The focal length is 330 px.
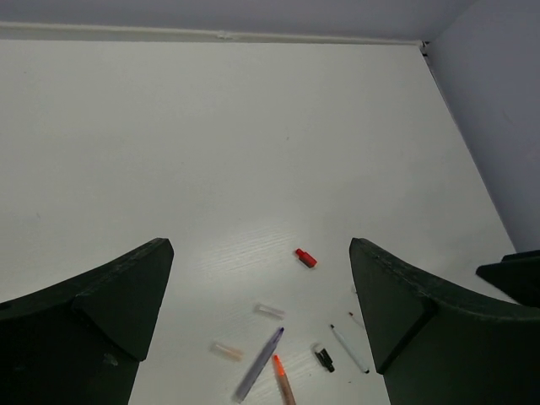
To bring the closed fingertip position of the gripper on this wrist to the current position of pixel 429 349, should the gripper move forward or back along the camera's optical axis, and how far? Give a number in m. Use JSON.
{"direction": "back", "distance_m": 0.074}

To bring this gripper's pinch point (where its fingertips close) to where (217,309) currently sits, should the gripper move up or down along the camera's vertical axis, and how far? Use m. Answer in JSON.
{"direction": "down", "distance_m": 0.116}

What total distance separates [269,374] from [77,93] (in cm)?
45.0

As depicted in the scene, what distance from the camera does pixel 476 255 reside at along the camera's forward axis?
2.147ft

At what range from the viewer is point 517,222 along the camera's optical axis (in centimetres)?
73.0

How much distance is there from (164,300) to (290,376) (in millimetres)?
195

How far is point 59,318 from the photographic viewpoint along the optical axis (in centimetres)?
7.2

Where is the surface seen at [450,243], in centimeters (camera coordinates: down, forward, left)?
(7.0, 63.4, -34.4)

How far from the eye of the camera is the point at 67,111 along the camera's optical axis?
0.42 meters

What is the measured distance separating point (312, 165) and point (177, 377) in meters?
0.37

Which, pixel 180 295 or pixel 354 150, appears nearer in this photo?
pixel 180 295

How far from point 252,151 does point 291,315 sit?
0.826 ft

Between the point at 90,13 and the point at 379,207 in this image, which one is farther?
the point at 379,207

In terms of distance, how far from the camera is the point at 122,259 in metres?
0.11

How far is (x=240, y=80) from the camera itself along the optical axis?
1.803 feet

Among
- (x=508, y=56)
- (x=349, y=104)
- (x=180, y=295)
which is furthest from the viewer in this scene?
(x=508, y=56)

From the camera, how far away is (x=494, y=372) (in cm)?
5.8

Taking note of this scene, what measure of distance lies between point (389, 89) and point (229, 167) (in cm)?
42.3

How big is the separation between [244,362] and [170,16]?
20.20 inches

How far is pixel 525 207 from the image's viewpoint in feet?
2.35

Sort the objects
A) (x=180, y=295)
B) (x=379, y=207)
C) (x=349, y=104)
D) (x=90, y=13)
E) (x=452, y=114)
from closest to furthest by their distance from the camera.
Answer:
(x=180, y=295) < (x=90, y=13) < (x=379, y=207) < (x=349, y=104) < (x=452, y=114)

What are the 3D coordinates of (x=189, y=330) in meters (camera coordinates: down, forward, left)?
(0.152, 0.405, 0.102)

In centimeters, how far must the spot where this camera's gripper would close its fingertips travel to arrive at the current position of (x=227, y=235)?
31.8

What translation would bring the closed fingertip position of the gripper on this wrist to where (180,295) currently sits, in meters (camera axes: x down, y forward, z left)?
(0.095, 0.263, 0.110)

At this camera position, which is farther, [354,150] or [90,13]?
[354,150]

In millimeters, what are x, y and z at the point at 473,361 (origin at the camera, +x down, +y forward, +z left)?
(29, 60, -37)

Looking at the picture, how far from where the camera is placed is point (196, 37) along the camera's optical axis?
1.775 ft
